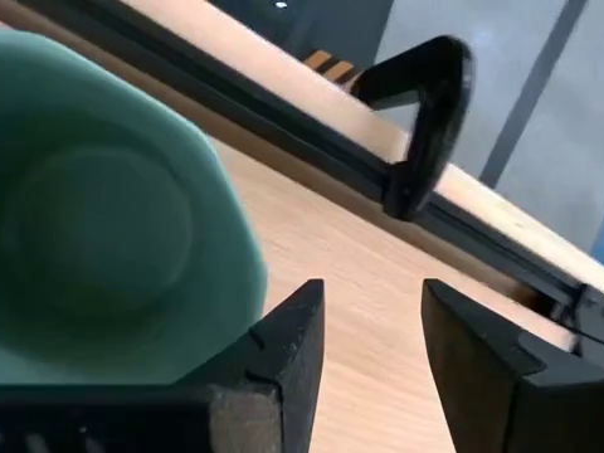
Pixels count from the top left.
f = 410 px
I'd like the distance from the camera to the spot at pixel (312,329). 83mm
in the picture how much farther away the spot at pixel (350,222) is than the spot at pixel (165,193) 28mm
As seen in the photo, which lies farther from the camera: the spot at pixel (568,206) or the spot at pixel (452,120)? the spot at pixel (568,206)
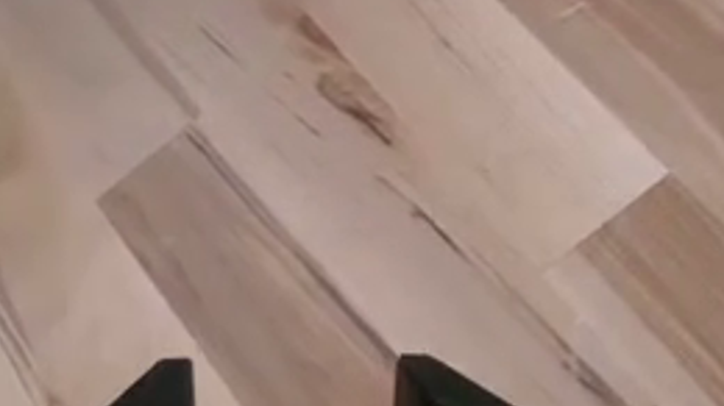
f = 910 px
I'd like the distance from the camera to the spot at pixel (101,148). 282mm
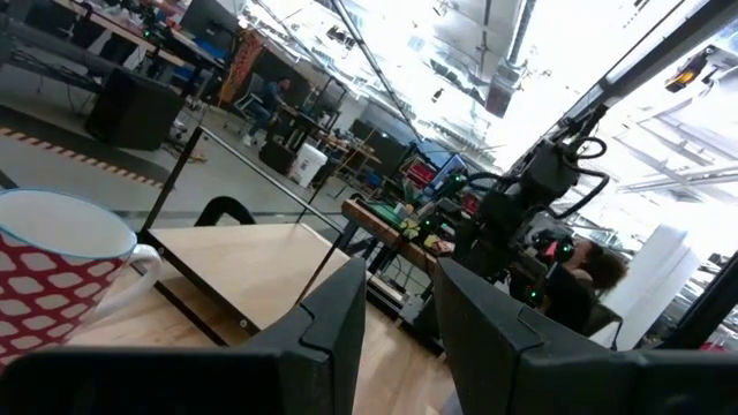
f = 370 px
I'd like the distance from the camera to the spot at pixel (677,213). 3657mm
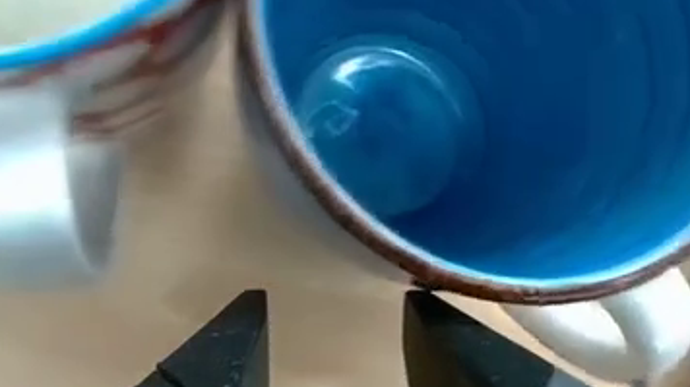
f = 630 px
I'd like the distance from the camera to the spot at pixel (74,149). 97mm
